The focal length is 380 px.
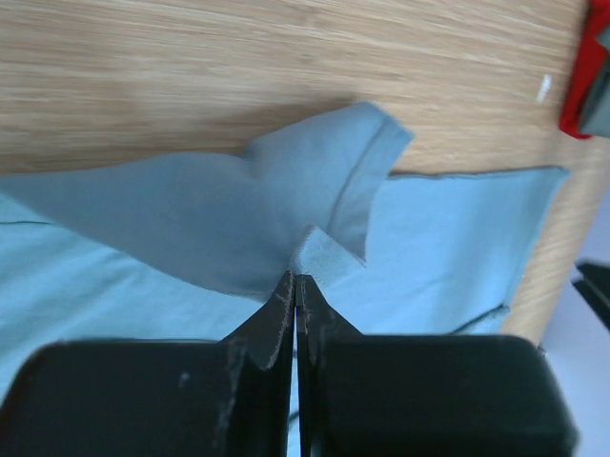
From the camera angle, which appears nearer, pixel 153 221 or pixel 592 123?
pixel 153 221

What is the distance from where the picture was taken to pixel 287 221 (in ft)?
0.85

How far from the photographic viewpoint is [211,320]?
0.951ft

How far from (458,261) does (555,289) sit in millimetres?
358

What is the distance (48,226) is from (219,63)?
0.13m

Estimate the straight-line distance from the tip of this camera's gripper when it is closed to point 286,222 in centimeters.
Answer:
11.2

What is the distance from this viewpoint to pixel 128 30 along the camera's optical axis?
190 mm

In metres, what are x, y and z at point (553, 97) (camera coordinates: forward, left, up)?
(0.421, -0.281, 0.151)

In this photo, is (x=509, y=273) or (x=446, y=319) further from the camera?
(x=509, y=273)

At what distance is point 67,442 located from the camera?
28 mm

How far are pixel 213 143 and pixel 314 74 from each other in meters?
0.08

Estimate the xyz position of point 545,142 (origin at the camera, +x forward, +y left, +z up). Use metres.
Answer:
(0.451, -0.292, 0.108)

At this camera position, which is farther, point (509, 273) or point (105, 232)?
point (509, 273)

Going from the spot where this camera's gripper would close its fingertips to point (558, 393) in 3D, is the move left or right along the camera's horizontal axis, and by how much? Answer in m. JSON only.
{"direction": "right", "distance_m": 0.025}

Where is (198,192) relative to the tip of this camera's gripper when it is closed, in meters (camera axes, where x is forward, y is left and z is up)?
(0.082, 0.063, 0.042)

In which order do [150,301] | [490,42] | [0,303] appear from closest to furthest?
[0,303] → [150,301] → [490,42]

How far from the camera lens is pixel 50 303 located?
0.728 feet

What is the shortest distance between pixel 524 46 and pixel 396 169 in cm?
18.5

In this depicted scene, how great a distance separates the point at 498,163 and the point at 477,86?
0.11m

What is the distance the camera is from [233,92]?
0.23 m

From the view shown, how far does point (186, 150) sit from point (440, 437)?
0.23 m

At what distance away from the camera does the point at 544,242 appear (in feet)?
1.85

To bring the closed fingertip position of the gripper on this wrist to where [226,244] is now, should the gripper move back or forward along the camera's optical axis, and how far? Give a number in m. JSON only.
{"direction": "forward", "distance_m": 0.095}

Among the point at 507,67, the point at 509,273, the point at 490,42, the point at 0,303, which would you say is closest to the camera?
the point at 0,303

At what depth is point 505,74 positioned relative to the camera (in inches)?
14.23

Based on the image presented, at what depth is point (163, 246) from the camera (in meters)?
0.23

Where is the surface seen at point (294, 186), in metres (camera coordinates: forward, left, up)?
(0.259, 0.008, 0.031)
